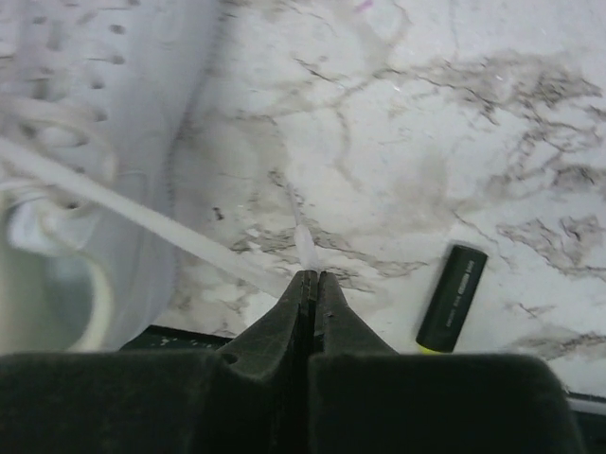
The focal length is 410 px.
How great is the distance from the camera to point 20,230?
183 millimetres

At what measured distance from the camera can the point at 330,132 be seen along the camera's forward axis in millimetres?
256

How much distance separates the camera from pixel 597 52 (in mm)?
226

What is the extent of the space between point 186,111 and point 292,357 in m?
0.207

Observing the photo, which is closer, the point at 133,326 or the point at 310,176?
the point at 133,326

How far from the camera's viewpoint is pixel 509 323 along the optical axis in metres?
0.280

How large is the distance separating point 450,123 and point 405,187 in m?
0.048

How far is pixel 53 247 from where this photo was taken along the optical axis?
18.2 cm

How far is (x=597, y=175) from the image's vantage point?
245 mm

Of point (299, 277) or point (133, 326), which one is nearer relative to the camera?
point (299, 277)

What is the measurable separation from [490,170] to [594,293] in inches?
4.60

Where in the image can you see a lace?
(119,203)

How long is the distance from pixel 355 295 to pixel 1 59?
0.270 meters

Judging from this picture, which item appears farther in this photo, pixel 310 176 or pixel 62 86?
pixel 310 176

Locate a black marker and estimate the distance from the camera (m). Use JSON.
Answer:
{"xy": [453, 298], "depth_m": 0.265}

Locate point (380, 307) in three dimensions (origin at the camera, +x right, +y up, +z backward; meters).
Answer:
(0.055, -0.057, -0.287)

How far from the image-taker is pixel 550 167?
0.811ft

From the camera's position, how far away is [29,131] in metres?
0.172

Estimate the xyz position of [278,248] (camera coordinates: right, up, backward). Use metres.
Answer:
(-0.016, -0.014, -0.282)
